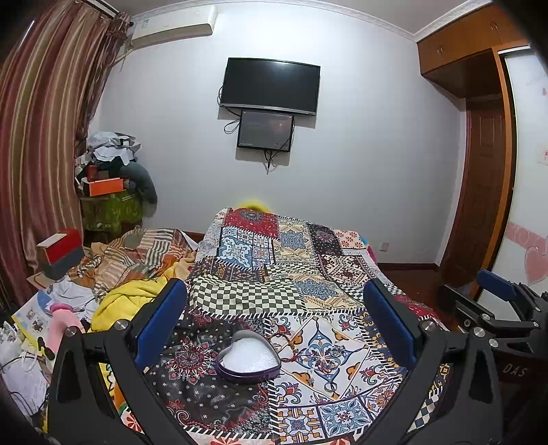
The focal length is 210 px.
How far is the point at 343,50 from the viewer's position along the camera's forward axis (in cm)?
130.2

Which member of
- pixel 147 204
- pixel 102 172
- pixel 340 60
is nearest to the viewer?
pixel 102 172

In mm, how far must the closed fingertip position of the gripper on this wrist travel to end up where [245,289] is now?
377

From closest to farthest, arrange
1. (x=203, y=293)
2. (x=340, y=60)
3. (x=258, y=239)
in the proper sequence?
(x=203, y=293), (x=258, y=239), (x=340, y=60)

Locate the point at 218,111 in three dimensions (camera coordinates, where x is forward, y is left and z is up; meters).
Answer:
(1.451, 0.447, 0.859)

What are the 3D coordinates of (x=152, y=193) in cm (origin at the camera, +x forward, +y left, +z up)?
(153.7, 102.0, 22.6)

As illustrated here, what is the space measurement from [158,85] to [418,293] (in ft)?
9.825

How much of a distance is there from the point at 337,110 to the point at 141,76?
70.31 inches

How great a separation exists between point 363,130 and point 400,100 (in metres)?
0.544

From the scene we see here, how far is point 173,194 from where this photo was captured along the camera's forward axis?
1630 mm

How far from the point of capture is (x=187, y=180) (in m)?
1.601

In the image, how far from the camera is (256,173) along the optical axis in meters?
1.609

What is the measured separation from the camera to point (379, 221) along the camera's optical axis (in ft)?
5.751

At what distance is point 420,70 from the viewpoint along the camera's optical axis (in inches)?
51.70

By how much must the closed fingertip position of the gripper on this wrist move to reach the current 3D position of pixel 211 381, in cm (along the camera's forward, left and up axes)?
(10.8, 9.5, -20.8)

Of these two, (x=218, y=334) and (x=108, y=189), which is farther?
(x=108, y=189)

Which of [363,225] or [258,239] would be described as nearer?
[258,239]

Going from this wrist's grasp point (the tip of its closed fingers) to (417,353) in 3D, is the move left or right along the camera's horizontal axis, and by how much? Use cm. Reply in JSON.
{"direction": "right", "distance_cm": 5.5}

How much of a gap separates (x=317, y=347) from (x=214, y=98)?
5.615 feet

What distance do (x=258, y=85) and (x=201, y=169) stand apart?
0.799 m

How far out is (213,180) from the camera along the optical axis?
5.288ft

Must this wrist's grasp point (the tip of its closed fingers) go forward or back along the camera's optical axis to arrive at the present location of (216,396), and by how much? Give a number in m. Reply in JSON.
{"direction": "forward", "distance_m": 0.084}

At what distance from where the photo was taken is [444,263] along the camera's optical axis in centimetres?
172.2

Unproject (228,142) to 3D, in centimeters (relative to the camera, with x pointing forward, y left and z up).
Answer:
(152.9, 36.2, 60.5)

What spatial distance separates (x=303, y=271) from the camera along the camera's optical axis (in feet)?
2.234

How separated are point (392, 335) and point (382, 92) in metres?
1.985

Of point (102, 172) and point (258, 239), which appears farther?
point (102, 172)
